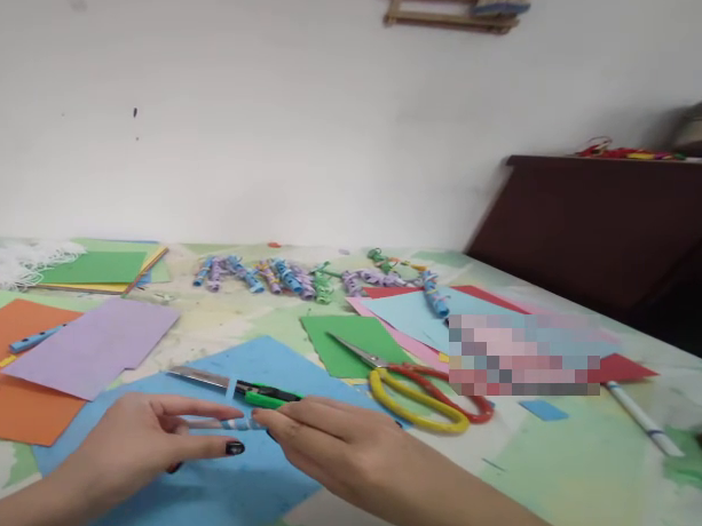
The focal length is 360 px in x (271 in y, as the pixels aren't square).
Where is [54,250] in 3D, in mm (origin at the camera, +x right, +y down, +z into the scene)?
(-538, -48, 545)

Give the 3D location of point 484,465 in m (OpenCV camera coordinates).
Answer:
(0.106, 0.222, 0.335)

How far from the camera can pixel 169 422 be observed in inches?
8.22

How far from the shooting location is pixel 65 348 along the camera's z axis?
31.8cm

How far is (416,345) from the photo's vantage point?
525mm

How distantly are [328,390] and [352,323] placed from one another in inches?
7.17

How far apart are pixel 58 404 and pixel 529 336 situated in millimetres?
581

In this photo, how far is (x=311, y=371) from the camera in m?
0.407

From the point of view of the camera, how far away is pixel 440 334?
574 mm

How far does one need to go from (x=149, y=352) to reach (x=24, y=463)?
0.188 m

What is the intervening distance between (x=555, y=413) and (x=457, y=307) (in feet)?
0.758

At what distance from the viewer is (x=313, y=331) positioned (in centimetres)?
50.3

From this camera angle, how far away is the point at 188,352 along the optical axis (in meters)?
0.382

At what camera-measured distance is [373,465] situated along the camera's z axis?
7.45 inches

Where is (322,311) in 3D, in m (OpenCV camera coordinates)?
(-0.040, 0.097, 0.569)

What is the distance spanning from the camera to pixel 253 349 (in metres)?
0.421
